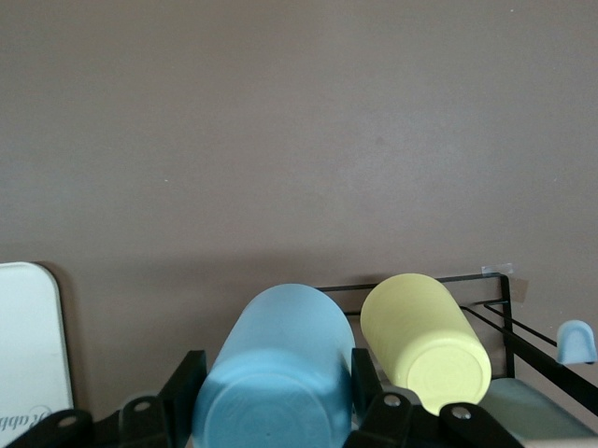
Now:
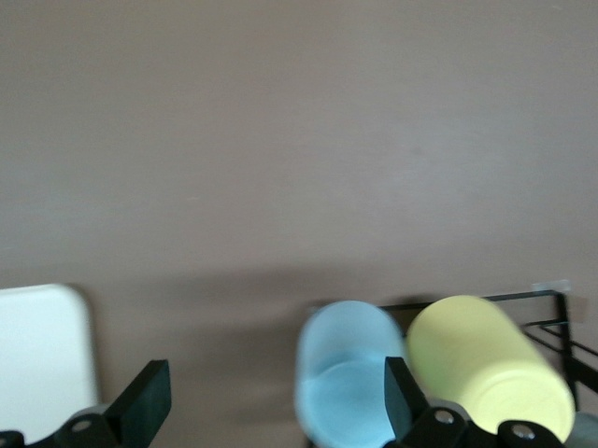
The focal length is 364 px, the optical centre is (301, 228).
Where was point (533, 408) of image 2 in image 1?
[458, 371]
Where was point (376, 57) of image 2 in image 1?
[342, 47]
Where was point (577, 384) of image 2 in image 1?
[514, 356]
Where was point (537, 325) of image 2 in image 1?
[482, 304]
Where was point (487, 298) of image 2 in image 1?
[439, 278]
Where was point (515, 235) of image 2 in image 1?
[466, 221]
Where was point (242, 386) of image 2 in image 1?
[209, 361]
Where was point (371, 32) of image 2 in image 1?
[339, 22]
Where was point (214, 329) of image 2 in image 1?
[183, 307]
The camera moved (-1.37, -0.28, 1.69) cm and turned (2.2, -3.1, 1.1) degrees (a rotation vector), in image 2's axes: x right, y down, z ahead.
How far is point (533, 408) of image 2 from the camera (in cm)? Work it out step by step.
Same point in image 1: (458, 371)
Lens distortion: small
Without the rotation = (458, 371) rotated by (-2.2, 3.1, -1.1) degrees = (488, 388)
Parallax in x = 488 - 533 = -45 px
Pixels from centre = 488 - 301 = 187 px
Depth = (focal length * move right - pixels from centre * move ahead) / parallax = (364 * (-1.37) - 187 * 1.69) / (-45) = (-498.68 - 316.03) / (-45) = -814.71 / (-45) = 18.1 cm
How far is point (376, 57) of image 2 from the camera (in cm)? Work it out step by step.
Same point in image 1: (342, 47)
Lens distortion: small
Without the rotation = (342, 47) rotated by (-2.2, 3.1, -1.1) degrees = (358, 62)
Parallax in x = 358 - 376 = -18 px
Pixels from centre = 358 - 301 = 57 px
Depth = (focal length * move right - pixels from centre * move ahead) / parallax = (364 * (-1.37) - 57 * 1.69) / (-18) = (-498.68 - 96.33) / (-18) = -595.01 / (-18) = 33.1 cm
